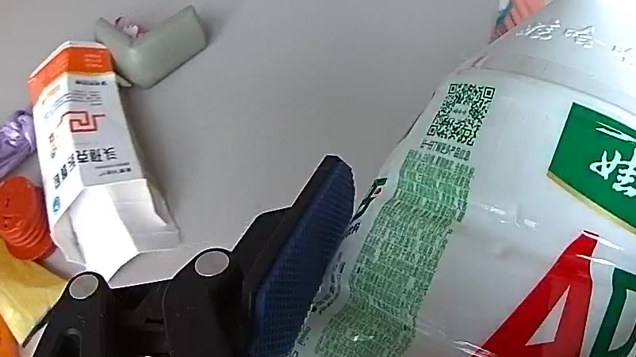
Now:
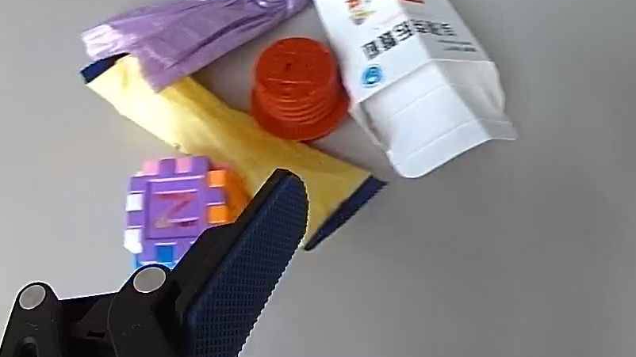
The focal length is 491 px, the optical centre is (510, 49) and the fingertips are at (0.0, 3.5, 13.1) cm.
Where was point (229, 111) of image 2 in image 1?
out of view
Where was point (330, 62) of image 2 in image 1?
[34, 195]
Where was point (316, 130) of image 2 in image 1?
[37, 250]
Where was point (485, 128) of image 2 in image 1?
[135, 242]
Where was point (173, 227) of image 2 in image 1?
out of view
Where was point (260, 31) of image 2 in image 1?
[9, 168]
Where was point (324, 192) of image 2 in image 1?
[33, 302]
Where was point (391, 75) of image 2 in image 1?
[64, 203]
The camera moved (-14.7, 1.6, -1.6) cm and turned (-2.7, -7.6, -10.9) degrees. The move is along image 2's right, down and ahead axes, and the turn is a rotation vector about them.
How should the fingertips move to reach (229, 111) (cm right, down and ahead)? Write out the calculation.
In image 1: out of view, so can't triangulate
Depth by eye ≈ 18.1 cm
Right of the camera ≈ -11.8 cm
Down from the camera ≈ 2.6 cm
Offset = (right, down, depth) - fingertips = (-11.8, 2.6, 18.1) - (0.0, 3.5, 13.1) = (-11.8, -0.9, 5.0) cm
If I closed now, would that point be between the fingertips? no
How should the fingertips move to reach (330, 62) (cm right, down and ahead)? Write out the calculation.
In image 1: (34, 195)
Lens distortion: too large to triangulate
Depth by eye ≈ 19.0 cm
Right of the camera ≈ -7.3 cm
Down from the camera ≈ 0.5 cm
Offset = (right, down, depth) - fingertips = (-7.3, 0.5, 19.0) - (0.0, 3.5, 13.1) = (-7.3, -3.0, 5.9) cm
If I closed now, would that point be between the fingertips? no
